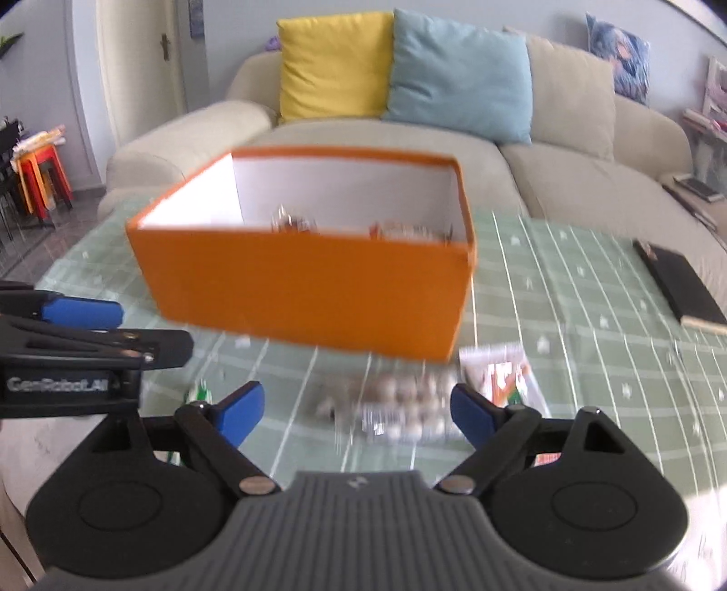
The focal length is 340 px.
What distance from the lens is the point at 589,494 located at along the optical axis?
0.046m

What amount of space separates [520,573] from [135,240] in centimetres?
32.4

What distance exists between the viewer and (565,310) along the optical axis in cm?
33.3

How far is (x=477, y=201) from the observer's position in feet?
1.810

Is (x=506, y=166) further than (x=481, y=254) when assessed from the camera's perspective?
Yes

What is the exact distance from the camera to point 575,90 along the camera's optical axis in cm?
75.9

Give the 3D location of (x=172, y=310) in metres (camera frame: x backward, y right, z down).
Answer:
(-0.306, -0.187, 0.004)

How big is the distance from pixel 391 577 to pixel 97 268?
1.799ft

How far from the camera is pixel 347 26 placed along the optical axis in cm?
80.3

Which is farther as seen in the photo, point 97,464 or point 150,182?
point 150,182

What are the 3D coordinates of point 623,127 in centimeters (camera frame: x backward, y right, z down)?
(-83.1, 96.9, -65.5)

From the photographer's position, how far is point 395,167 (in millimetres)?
380

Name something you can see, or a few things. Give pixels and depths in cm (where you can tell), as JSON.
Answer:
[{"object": "white packet", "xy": [497, 372], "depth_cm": 26.2}, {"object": "black flat case", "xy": [682, 282]}]

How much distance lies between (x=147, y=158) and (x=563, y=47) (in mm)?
1313

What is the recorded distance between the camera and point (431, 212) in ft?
1.348

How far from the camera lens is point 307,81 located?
0.912 metres

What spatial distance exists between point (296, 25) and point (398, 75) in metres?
0.403
